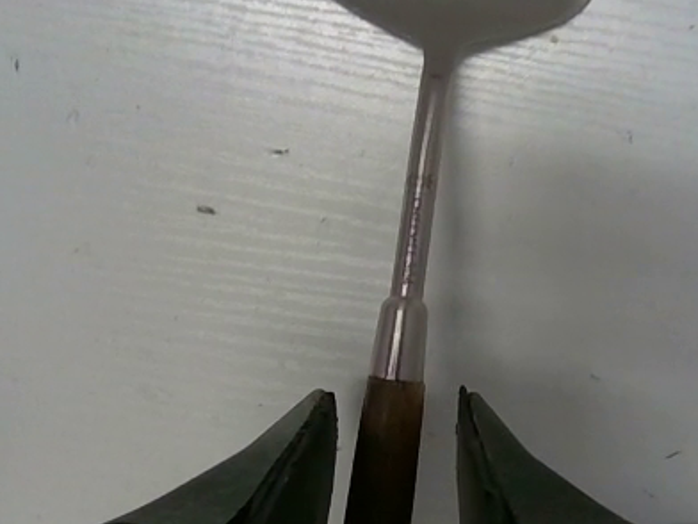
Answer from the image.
| the surface at x=84, y=141 compared to the surface at x=324, y=400, nearer | the surface at x=324, y=400 |
| the surface at x=689, y=86 compared to the surface at x=312, y=245, nearer | the surface at x=689, y=86 |
| the surface at x=8, y=211 compared to the surface at x=568, y=138, nearer | the surface at x=568, y=138 |
